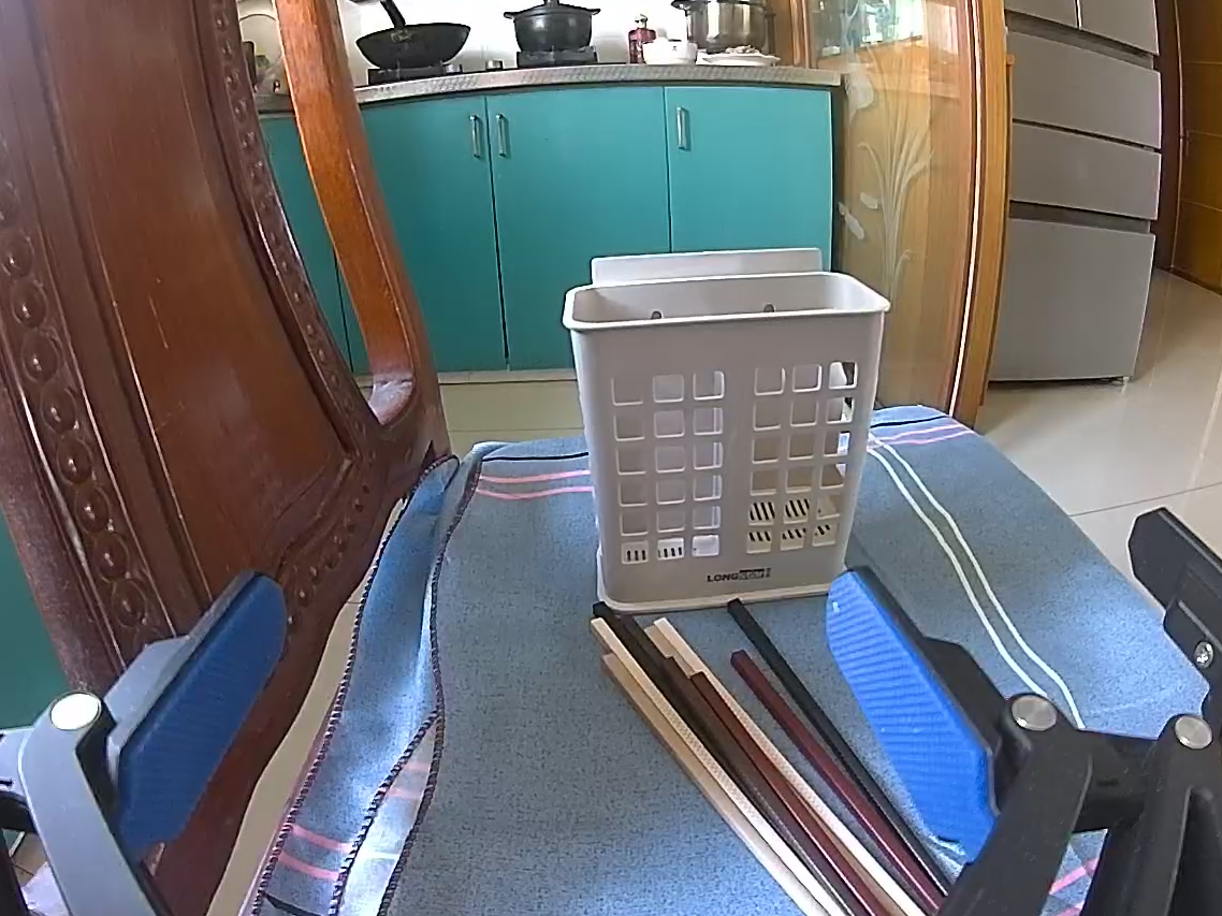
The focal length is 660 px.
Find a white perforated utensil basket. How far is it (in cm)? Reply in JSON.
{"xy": [721, 436], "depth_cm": 27.7}
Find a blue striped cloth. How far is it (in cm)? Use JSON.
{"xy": [583, 859], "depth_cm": 18.8}
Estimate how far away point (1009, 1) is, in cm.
106.5
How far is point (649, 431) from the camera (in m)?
0.277
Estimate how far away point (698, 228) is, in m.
1.500
